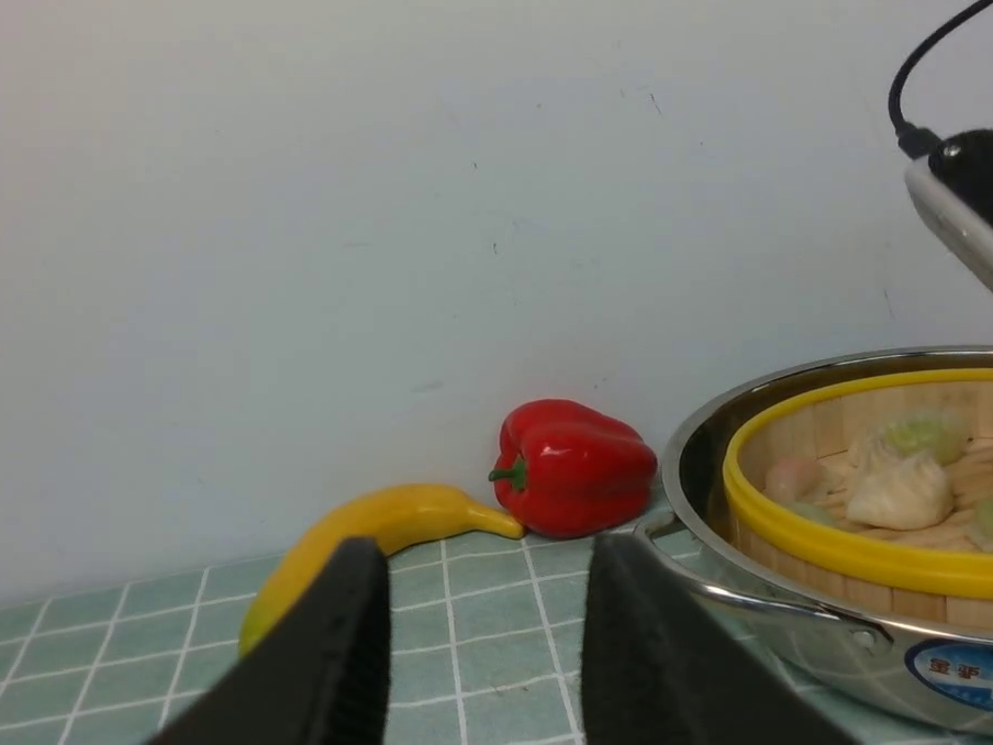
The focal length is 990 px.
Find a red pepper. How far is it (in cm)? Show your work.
Position in the image: (571, 465)
Edge pixels: (499, 454), (651, 491)
Size in the image = √((651 − 499)² + (491 − 454)²) = 156 px
Physical size ≈ 9.3 cm
Depth = focal length × physical size / size in the image = 990 × 9.3 / 156 = 59.0 cm
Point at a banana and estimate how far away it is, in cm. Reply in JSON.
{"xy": [375, 521], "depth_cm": 60.5}
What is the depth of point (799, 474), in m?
0.514
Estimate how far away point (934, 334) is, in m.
0.635
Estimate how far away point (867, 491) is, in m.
0.493
